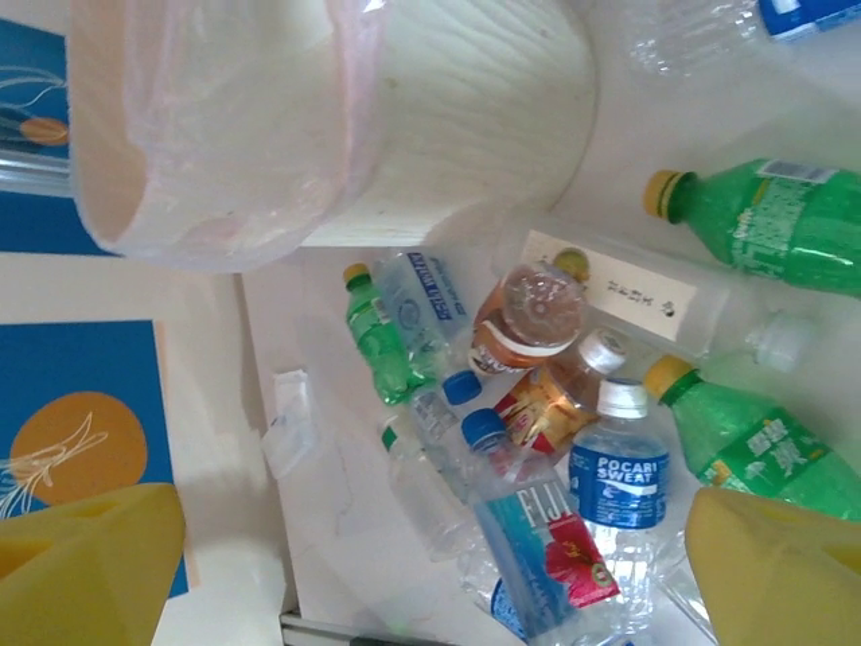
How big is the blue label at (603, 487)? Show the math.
Physical size ~ 5.8 cm
Edges: (570, 484), (665, 493)
Size in pixels = sqrt((665 - 570)**2 + (493 - 484)**2) = 95 px
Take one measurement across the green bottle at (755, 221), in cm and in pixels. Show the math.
Physical size ~ 5.8 cm
Edges: (747, 272), (765, 160)
Size in pixels = sqrt((765 - 747)**2 + (272 - 160)**2) = 113 px
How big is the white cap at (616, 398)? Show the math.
Physical size ~ 3.0 cm
Edges: (599, 398), (647, 398)
Size in pixels = 647 - 599 = 48 px
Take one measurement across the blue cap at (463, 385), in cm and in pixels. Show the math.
Physical size ~ 3.1 cm
Edges: (445, 395), (478, 379)
Size in pixels = sqrt((478 - 445)**2 + (395 - 379)**2) = 37 px
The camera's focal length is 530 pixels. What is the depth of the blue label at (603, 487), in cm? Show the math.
Distance = focal length * physical size / size in pixels = 530 * 5.8 / 95 = 32.4 cm
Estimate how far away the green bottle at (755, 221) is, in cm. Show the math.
Distance = focal length * physical size / size in pixels = 530 * 5.8 / 113 = 27.2 cm
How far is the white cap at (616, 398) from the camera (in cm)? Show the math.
Distance = focal length * physical size / size in pixels = 530 * 3.0 / 48 = 33.1 cm
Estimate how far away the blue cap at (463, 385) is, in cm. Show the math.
Distance = focal length * physical size / size in pixels = 530 * 3.1 / 37 = 44.4 cm
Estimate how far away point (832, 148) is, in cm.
28.8
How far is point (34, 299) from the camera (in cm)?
74.9
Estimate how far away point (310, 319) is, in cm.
72.2
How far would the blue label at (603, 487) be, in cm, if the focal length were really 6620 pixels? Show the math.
Distance = focal length * physical size / size in pixels = 6620 * 5.8 / 95 = 404.2 cm
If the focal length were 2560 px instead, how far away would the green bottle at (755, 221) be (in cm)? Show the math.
Distance = focal length * physical size / size in pixels = 2560 * 5.8 / 113 = 131.4 cm
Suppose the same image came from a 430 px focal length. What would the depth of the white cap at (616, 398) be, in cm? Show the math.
Distance = focal length * physical size / size in pixels = 430 * 3.0 / 48 = 26.9 cm
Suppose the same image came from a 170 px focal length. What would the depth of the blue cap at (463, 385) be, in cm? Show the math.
Distance = focal length * physical size / size in pixels = 170 * 3.1 / 37 = 14.2 cm
